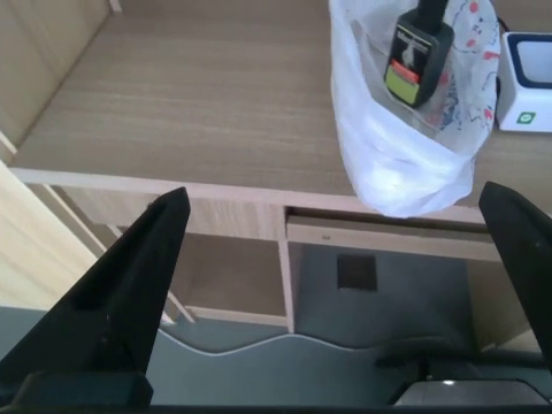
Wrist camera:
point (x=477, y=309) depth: 987 mm.
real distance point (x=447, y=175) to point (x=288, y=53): 330 mm.
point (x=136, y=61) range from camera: 554 mm.
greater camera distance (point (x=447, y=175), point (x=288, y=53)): Point (x=288, y=53).
